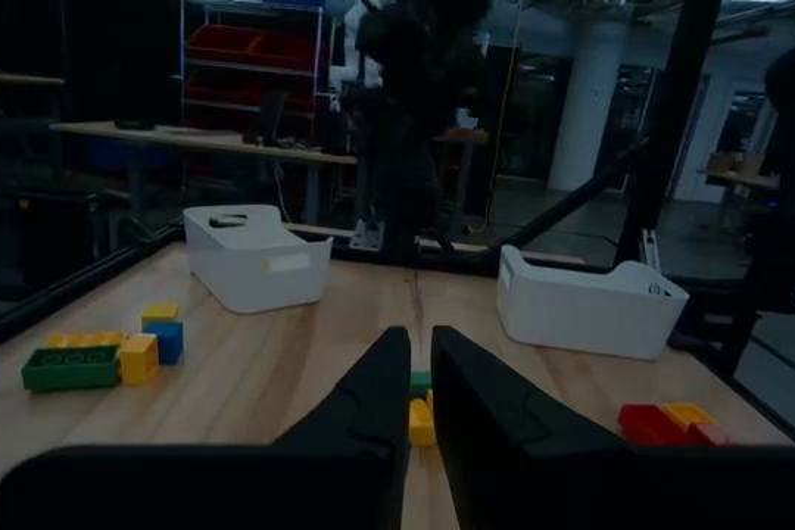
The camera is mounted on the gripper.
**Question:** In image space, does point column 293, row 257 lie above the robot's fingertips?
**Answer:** Yep.

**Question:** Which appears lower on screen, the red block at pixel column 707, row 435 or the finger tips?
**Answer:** The red block at pixel column 707, row 435.

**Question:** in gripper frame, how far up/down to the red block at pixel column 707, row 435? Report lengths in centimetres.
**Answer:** 18.8 centimetres down.

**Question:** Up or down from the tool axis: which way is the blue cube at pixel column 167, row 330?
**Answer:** Down.

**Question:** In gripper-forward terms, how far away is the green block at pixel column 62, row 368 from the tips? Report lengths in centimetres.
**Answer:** 22.5 centimetres.

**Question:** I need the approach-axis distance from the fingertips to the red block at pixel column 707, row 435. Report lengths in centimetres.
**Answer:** 20.2 centimetres.

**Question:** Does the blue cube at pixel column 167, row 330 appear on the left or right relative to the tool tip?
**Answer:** Left.

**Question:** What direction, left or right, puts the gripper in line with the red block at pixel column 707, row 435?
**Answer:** Right.

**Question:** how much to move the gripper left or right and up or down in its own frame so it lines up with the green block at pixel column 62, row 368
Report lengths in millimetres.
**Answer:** 262 millimetres to the left, 144 millimetres down.

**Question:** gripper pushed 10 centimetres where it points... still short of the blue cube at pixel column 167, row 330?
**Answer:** Yep.

